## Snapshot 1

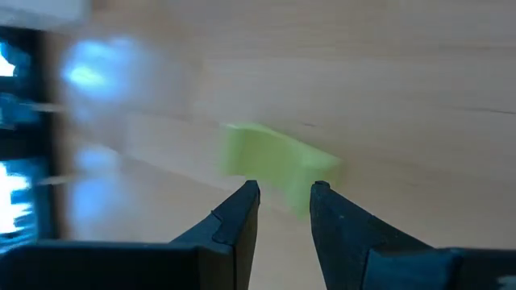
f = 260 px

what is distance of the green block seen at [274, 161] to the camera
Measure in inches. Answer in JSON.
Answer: {"value_in": 6.5}
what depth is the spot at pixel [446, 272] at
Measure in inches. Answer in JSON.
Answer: {"value_in": 1.4}
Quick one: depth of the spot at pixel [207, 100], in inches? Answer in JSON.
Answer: {"value_in": 7.6}
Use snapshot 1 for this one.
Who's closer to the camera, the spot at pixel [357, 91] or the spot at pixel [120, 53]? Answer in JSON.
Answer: {"value": "spot at pixel [357, 91]"}
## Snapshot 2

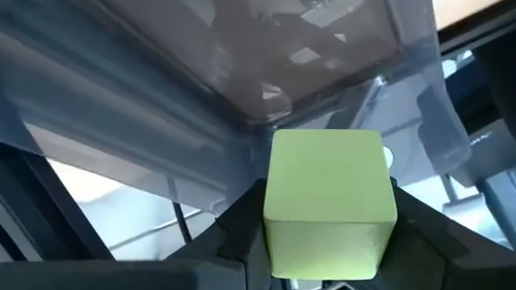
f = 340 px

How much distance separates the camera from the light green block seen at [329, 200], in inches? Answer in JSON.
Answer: {"value_in": 3.1}
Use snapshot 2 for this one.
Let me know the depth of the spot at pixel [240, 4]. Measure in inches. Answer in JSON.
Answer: {"value_in": 6.6}
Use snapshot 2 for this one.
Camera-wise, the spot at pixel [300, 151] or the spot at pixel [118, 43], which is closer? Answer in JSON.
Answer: {"value": "spot at pixel [300, 151]"}
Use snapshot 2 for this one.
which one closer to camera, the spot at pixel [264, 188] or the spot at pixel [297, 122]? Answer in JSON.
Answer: {"value": "spot at pixel [264, 188]"}
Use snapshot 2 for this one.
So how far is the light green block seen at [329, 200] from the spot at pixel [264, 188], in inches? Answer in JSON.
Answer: {"value_in": 0.9}
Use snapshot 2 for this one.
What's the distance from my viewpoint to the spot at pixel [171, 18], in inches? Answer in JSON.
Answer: {"value_in": 6.5}
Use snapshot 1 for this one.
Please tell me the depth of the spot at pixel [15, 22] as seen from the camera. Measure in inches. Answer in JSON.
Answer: {"value_in": 11.5}
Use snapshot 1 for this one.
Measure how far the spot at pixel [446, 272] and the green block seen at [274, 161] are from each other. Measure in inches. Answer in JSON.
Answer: {"value_in": 5.1}
